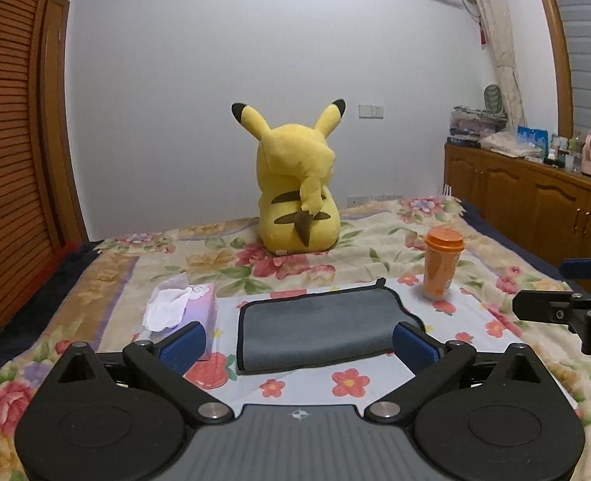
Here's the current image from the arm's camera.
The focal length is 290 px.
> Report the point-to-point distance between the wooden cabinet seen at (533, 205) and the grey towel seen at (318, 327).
139 centimetres
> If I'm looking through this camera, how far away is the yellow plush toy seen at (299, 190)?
78 centimetres
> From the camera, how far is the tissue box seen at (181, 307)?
45 centimetres
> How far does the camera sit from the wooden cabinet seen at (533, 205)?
112 centimetres
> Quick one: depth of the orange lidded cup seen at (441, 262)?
50 centimetres
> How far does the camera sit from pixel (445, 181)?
191 centimetres
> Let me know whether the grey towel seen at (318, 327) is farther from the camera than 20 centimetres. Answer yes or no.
yes
